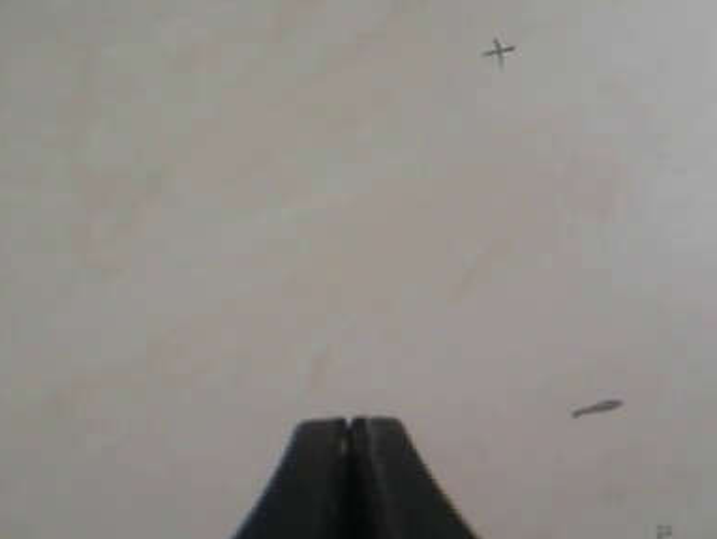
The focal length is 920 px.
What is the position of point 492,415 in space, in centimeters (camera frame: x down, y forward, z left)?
(3.7, 23.6, -3.4)

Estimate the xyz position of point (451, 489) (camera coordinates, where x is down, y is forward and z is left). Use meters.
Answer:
(0.053, 0.227, -0.023)

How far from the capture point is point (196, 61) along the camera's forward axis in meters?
0.255

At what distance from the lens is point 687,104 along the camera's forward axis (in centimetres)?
28.1

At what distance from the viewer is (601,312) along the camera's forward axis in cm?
25.2

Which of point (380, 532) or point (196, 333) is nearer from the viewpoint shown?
point (380, 532)

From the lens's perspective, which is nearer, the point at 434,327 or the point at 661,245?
the point at 434,327

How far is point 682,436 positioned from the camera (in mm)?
243

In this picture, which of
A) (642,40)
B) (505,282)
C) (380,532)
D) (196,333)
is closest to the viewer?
(380,532)

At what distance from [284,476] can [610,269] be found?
0.580ft

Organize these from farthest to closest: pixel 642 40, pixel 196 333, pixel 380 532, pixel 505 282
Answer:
1. pixel 642 40
2. pixel 505 282
3. pixel 196 333
4. pixel 380 532

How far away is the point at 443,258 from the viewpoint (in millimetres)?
248

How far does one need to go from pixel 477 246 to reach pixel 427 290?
0.065 ft

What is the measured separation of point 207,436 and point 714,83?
186 millimetres

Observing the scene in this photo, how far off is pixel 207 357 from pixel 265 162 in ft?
0.185

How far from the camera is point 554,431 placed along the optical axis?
237 millimetres

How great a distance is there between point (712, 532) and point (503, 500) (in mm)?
54

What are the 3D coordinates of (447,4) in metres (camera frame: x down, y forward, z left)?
(-0.080, 0.278, -0.027)

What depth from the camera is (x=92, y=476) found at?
0.213 metres

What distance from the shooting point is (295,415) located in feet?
0.742

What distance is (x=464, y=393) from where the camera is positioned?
236mm

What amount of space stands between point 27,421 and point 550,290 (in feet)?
0.449

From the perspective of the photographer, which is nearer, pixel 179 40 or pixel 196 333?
pixel 196 333
